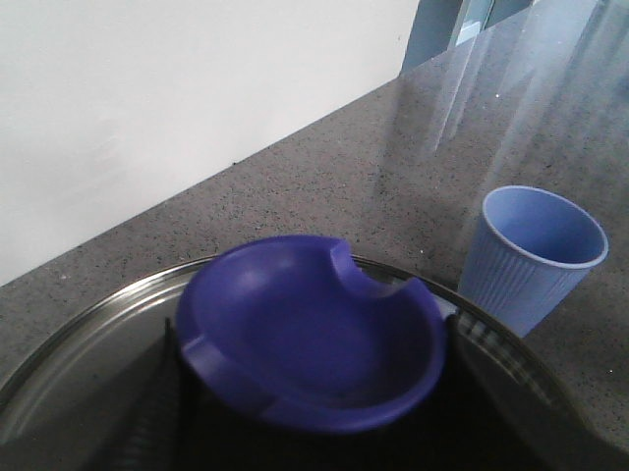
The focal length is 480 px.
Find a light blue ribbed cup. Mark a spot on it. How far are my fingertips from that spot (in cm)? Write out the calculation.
Where the fingertips would meet: pixel (313, 353), depth ≈ 11.6 cm
Light blue ribbed cup: pixel (536, 245), depth ≈ 36.1 cm
Ahead = object depth − fingertip depth = 36.1 − 11.6 = 24.5 cm
Right of the fingertips ≈ 16.4 cm
Down from the fingertips ≈ -1.1 cm
Total distance = √(ahead² + right² + down²) = √(24.5² + 16.4² + (-1.1)²) = 29.5 cm
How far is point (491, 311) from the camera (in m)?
0.342
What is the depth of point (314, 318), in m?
0.127
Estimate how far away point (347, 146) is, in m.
0.540
